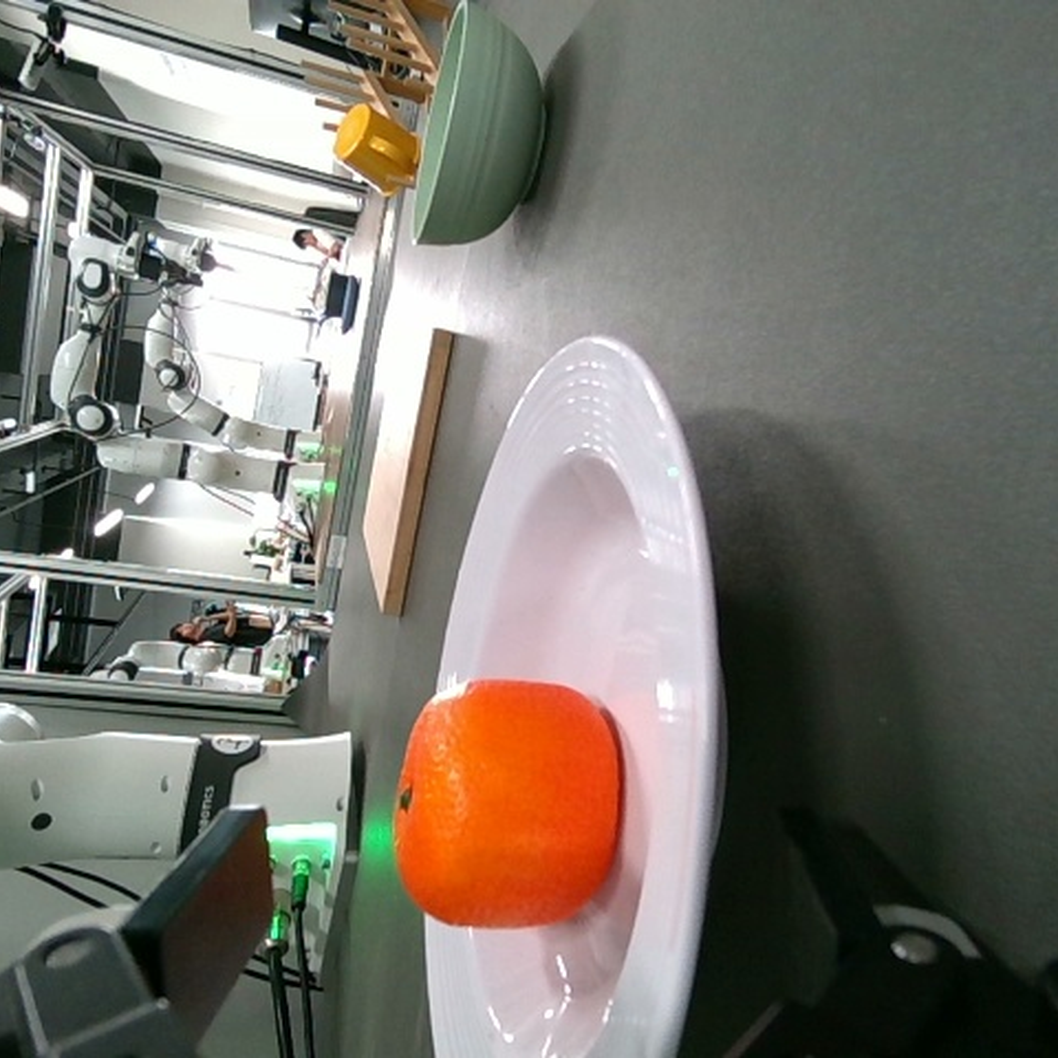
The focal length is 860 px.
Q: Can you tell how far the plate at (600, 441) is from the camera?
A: 8.7 inches
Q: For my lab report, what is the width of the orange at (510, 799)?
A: 2.4 inches
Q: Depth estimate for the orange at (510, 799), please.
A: 8.6 inches
